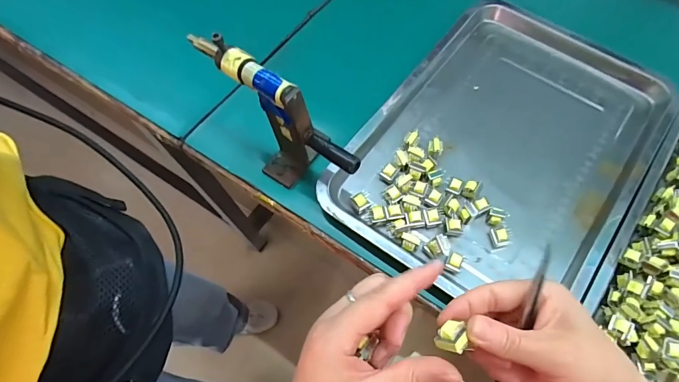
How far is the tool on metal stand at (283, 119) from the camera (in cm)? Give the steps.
Opposite edges: (188, 35), (357, 169)
Real size ≈ 21.2 cm
Size in the image = √((357 − 188)² + (169 − 35)²) = 216 px
Focal length ≈ 380 px
Distance = focal length × real size ÷ size in the image = 380 × 21.2 ÷ 216 = 37.3 cm
